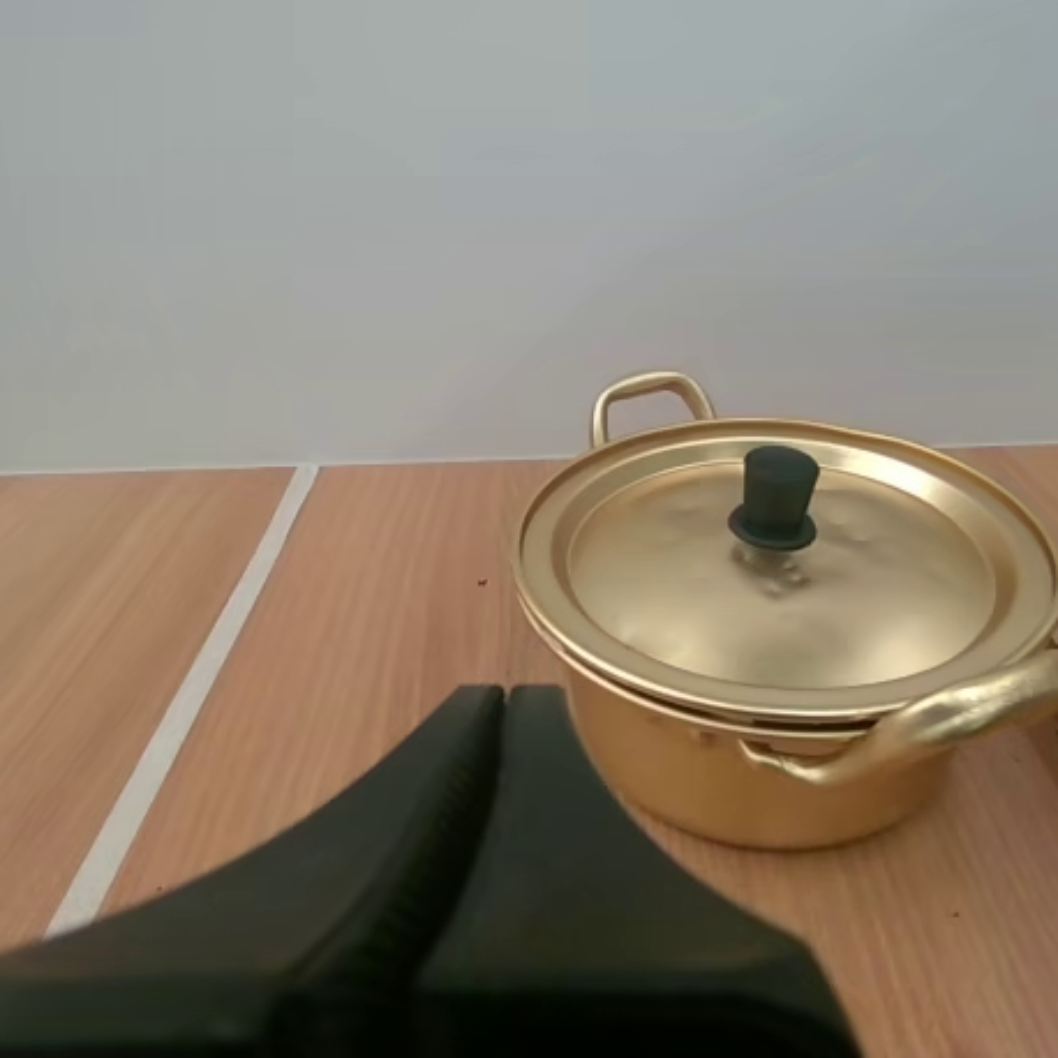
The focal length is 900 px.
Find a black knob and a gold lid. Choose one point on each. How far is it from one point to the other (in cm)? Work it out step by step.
Black knob: pixel (770, 520), depth ≈ 27.6 cm
Gold lid: pixel (929, 583), depth ≈ 26.5 cm
Gap in the image plane ≈ 4.9 cm
Depth gap = 27.6 − 26.5 = 1.1 cm
Straight-line distance = √(gap in the image plane² + depth gap²) = √(4.9² + 1.1²) = 5.0 cm
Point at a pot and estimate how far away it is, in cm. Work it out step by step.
Pixel: (786, 608)
Edges: (515, 553), (1049, 711)
Size in the image = √((1049 − 515)² + (711 − 553)²) = 557 px
True size ≈ 15.9 cm
Depth = focal length × true size ÷ size in the image = 900 × 15.9 ÷ 557 = 25.7 cm
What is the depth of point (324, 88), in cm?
39.7
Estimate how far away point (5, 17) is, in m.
0.379
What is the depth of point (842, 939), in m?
0.244
